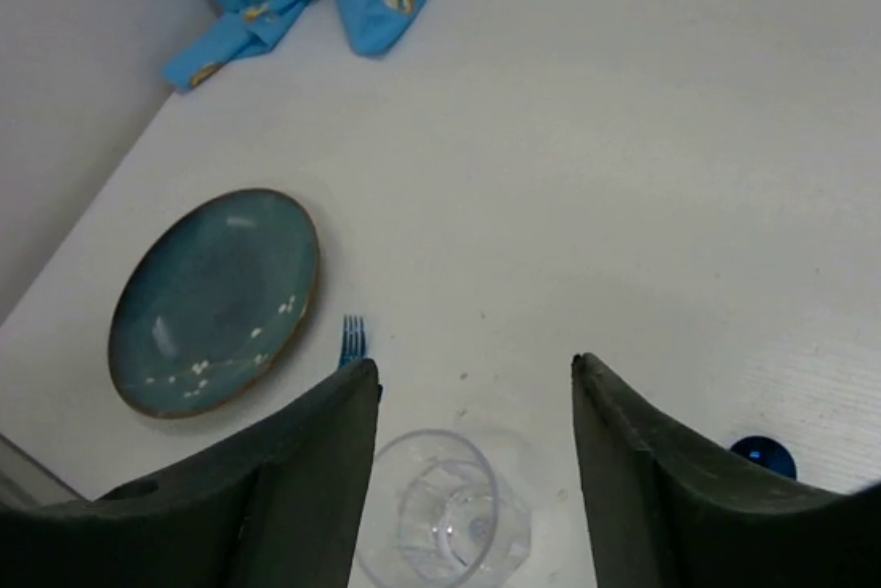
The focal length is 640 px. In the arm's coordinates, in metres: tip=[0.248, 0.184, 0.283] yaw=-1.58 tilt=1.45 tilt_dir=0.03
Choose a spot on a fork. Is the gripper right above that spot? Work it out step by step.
Fork: at (353, 342)
Spot straight below the gripper: (647, 553)
Error right in the image ~ -0.200 m
Error up in the image ~ 0.164 m
Image right, in the arm's axes = (cos(yaw), sin(yaw)) = (cos(-1.58), sin(-1.58)) = (-0.009, -1.000)
Image up, in the arm's axes = (-sin(yaw), cos(yaw)) = (1.000, -0.009)
Move = error right * image right + error up * image up = -0.200 * (-0.009, -1.000) + 0.164 * (1.000, -0.009) = (0.166, 0.199) m
Target = tip + move = (0.248, 0.184) + (0.166, 0.199) = (0.414, 0.383) m
Distance to move = sqrt(0.166**2 + 0.199**2) = 0.259 m
Lined up (within 0.02 m)? 0.259 >= 0.02, so no
